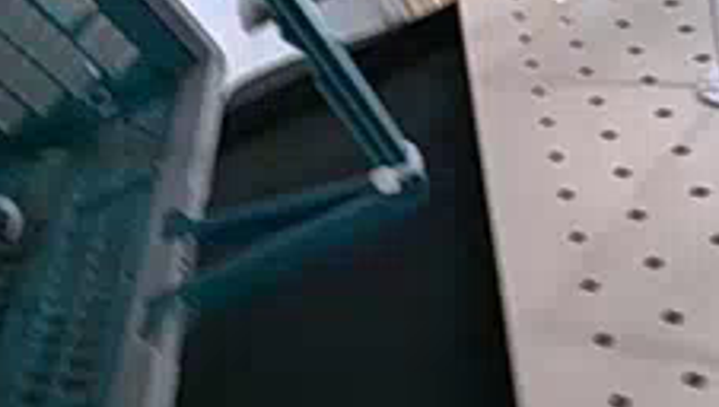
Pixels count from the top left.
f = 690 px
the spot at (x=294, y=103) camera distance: 54.4 cm.
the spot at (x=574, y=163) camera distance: 33.9 cm.
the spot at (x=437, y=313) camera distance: 35.0 cm.
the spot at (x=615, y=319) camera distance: 26.9 cm.
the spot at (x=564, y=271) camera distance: 29.8 cm.
